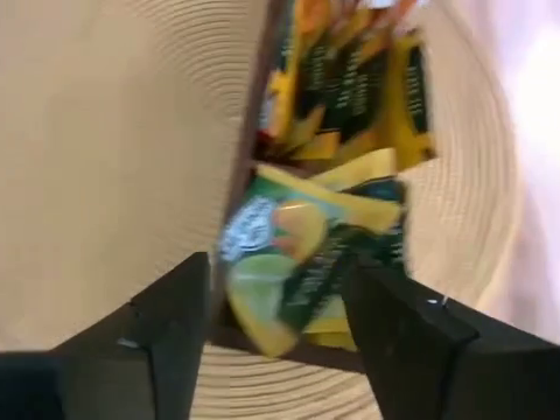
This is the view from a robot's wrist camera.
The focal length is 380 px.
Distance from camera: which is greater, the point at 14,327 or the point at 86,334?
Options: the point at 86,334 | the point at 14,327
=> the point at 14,327
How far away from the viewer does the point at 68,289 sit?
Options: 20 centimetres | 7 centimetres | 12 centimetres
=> 20 centimetres
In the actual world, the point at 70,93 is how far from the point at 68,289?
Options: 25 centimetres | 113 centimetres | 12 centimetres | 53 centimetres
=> 12 centimetres
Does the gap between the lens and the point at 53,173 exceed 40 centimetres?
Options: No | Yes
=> No
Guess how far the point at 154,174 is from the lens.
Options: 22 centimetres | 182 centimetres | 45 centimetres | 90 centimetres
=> 22 centimetres
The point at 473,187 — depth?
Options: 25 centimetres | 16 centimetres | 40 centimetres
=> 25 centimetres
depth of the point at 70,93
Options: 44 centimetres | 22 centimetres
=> 22 centimetres
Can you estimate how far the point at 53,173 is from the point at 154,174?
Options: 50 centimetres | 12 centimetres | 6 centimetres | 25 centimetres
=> 6 centimetres
